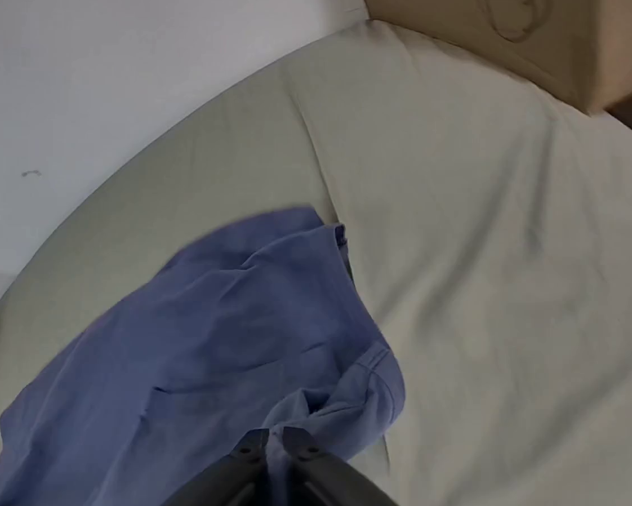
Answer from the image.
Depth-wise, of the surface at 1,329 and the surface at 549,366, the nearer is the surface at 549,366.
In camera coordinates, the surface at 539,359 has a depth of 19.8 centimetres.
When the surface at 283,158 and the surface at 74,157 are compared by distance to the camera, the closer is the surface at 283,158.
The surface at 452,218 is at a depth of 29.1 centimetres.
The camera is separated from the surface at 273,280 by 28.4 centimetres.
